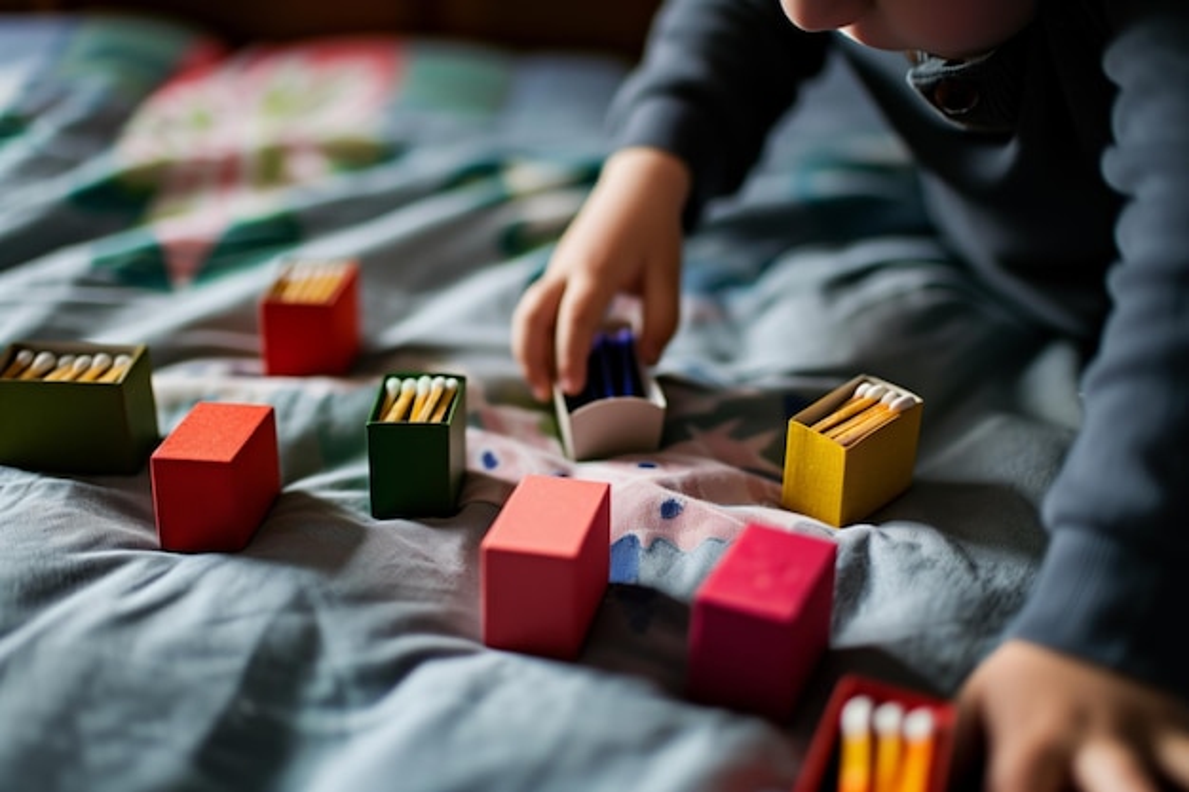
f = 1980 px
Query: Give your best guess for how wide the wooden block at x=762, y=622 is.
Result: Around 4.1 cm, I'd say.
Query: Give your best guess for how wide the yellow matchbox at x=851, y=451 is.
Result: Around 4.2 cm, I'd say.
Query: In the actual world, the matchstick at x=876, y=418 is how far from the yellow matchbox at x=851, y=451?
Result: About 2.4 cm.
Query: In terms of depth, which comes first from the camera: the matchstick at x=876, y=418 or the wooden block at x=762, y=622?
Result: The wooden block is in front.
